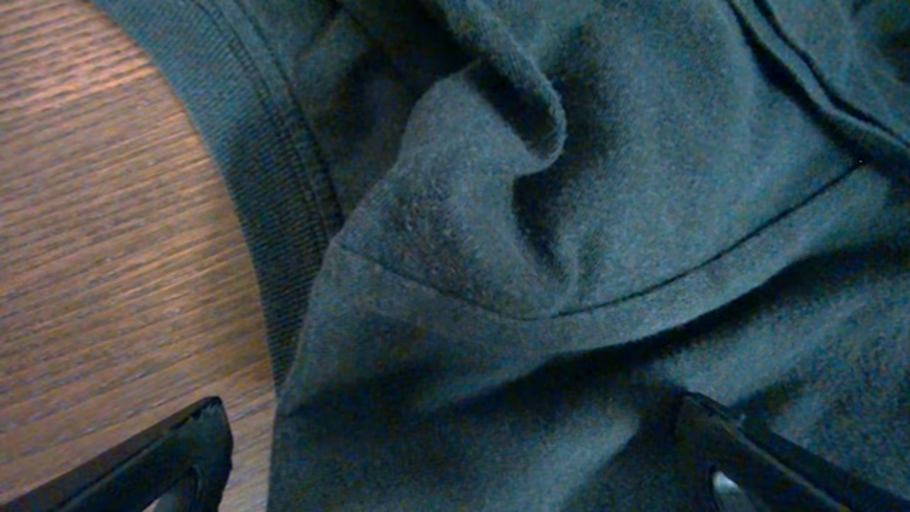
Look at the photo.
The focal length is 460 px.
How much up or down, in tool terms, separates the jaws' aim from the dark cloth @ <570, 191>? -> Up 3.9 cm.
Should the TCP slide left or right to align with the dark cloth? -> Right.
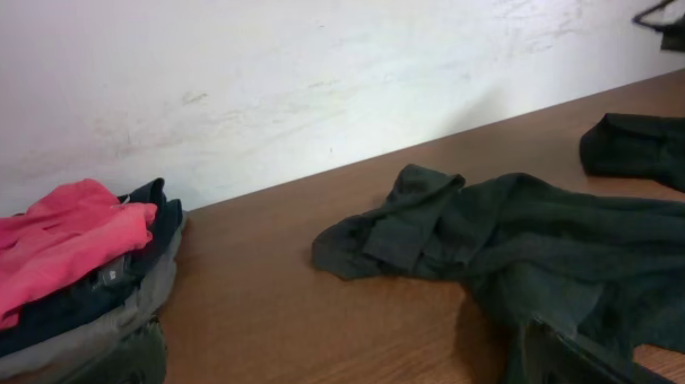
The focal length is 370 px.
Should the TCP slide left or right to align with the dark cloth @ <584, 261>? -> Right.
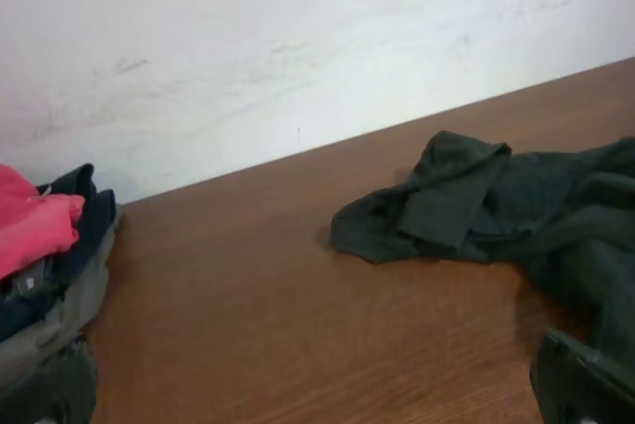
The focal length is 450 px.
Should the TCP slide left or right to align with the dark cloth @ <623, 220>? -> Right.
